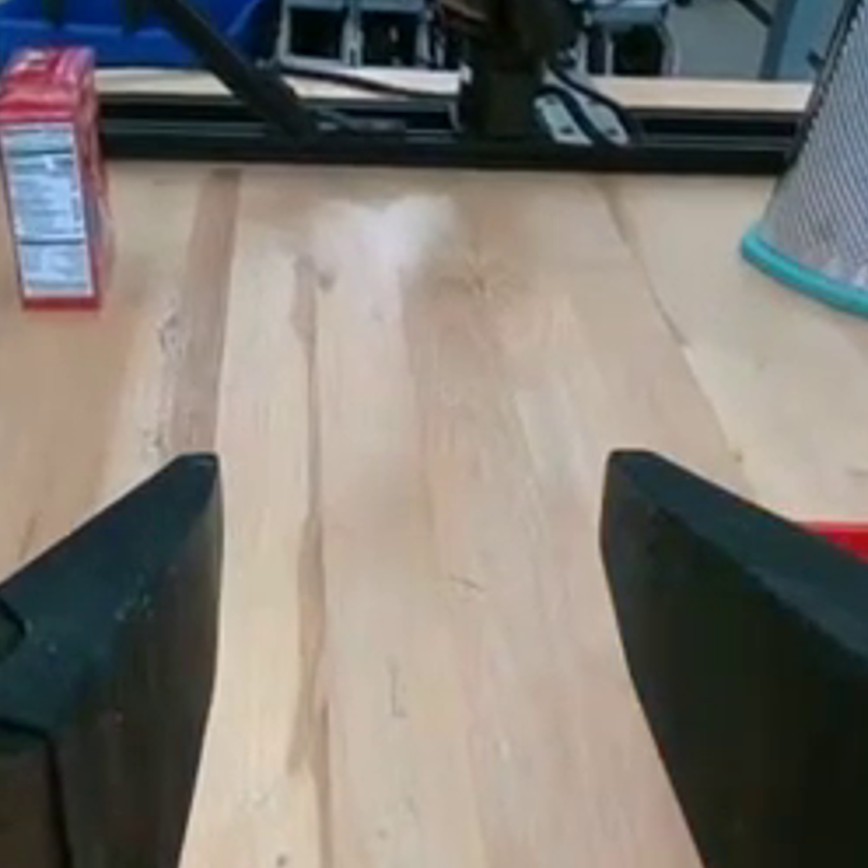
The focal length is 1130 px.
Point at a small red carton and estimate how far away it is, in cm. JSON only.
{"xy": [50, 99], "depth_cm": 53.9}
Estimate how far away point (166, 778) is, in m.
0.08
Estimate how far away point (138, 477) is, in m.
0.49
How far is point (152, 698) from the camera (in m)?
0.08
